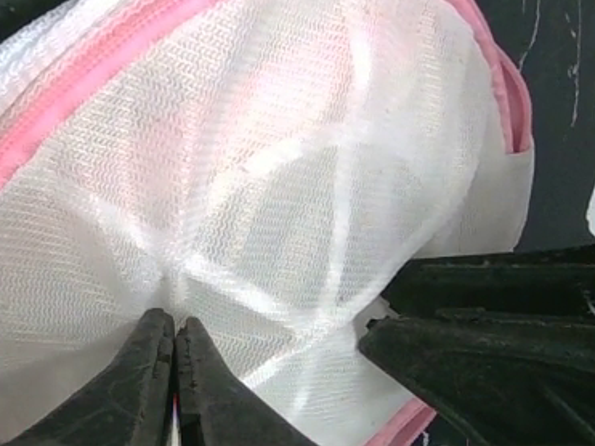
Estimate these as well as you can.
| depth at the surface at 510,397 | 0.15 m |
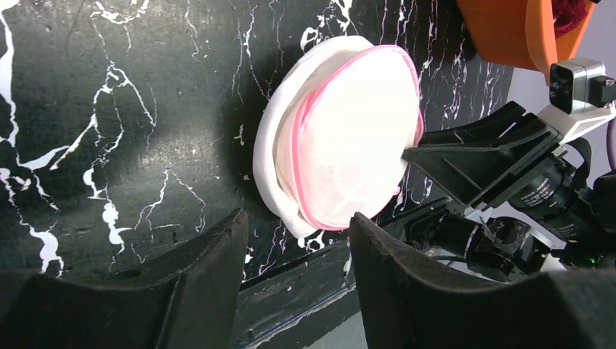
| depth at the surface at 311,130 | 0.22 m |
